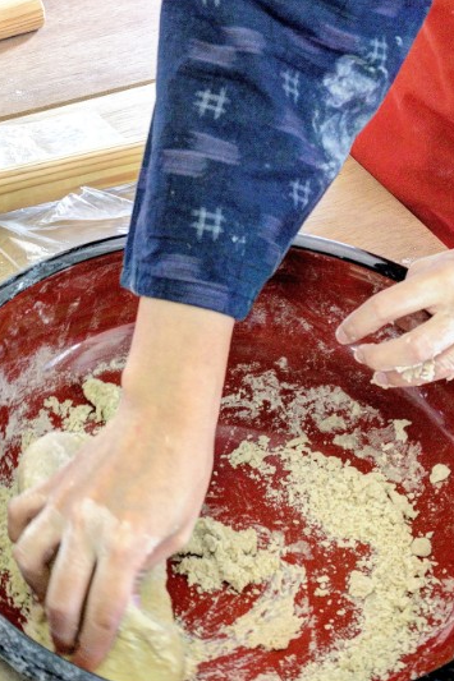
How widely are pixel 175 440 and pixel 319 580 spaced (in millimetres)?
250

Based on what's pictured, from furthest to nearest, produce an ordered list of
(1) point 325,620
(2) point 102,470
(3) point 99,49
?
(3) point 99,49 → (1) point 325,620 → (2) point 102,470

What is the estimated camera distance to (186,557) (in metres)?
0.85

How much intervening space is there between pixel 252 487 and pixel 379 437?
0.40 feet

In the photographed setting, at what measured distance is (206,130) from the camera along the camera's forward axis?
2.22 feet

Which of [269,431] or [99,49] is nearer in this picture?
[269,431]

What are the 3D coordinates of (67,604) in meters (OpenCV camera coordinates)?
(-0.10, 0.17, 0.67)

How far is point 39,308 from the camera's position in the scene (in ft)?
2.93

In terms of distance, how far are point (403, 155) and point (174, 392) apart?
65cm

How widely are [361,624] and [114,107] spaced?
0.68 m

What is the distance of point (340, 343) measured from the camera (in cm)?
90

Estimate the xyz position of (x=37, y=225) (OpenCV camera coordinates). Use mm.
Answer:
(-197, -120, 1103)

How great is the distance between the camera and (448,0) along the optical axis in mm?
1160

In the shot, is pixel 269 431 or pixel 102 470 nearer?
pixel 102 470

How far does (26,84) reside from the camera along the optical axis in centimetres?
126

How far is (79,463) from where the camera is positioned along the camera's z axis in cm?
69

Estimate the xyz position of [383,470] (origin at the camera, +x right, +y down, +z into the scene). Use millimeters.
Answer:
(136, 113, 925)

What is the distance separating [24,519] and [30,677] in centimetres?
15

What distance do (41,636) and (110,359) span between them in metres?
0.29

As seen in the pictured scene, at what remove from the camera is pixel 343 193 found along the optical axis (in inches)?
45.3

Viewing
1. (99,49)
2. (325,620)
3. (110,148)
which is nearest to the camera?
(325,620)

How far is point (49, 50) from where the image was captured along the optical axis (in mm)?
1313

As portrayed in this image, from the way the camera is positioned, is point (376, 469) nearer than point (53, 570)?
No
